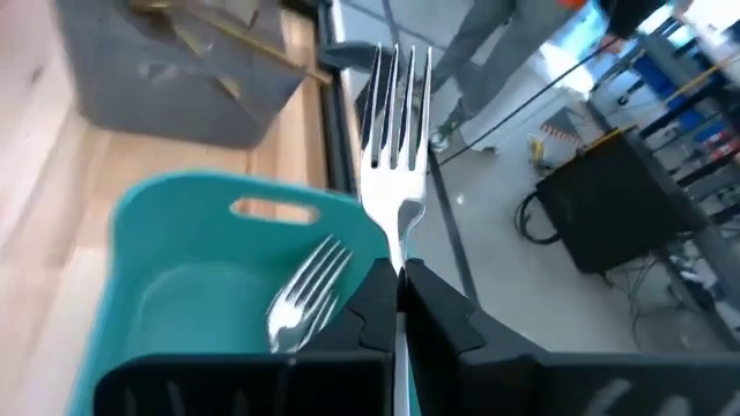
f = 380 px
Operator: I want to know how far point (704, 191) is from the camera. Tell me briefly.
Robot: I'd estimate 193.9cm.
Operator: How far away does point (103, 381) sit from the point where this was shot? Tell me briefly.
Robot: The depth is 3.5cm.
Operator: Depth-wise, point (305, 158) or point (264, 208): which comes first? Tell me briefly.
Robot: The nearer one is point (264, 208).
Operator: Depth to point (650, 312), please. Tell me briefly.
Robot: Around 211.2cm.
Operator: Point (541, 251) nearer to the lens than point (45, 53)? Answer yes or no.
Robot: no
Operator: Roughly how far is point (45, 53) from point (264, 208) in the actual scene? Tell me briefly.
Robot: It comes to 18.1cm.
